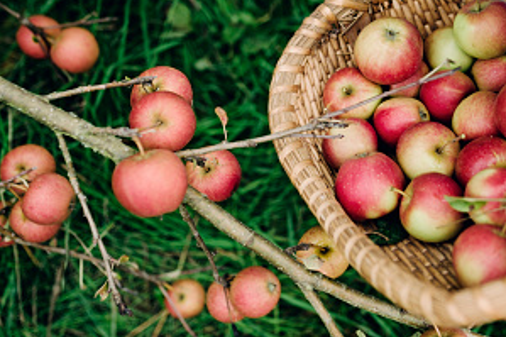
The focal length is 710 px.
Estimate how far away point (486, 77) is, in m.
0.723
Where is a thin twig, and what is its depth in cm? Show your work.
Location: (93, 227)
Edge pixels: (58, 132), (126, 315)
Span in the image = √((126 - 58)² + (315 - 132)²) = 195 px
True span ≈ 15.8 cm
Distance from the camera = focal length × true span / span in the image = 710 × 15.8 / 195 = 57.5 cm
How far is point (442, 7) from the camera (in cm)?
78.6
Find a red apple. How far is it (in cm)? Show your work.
Location: (151, 183)
Edge pixels: (114, 188), (187, 176)
Span in the image = √((187 - 114)² + (188 - 176)²) = 74 px
True span ≈ 5.9 cm
Distance from the camera = focal length × true span / span in the image = 710 × 5.9 / 74 = 56.6 cm
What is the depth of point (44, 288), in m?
0.867
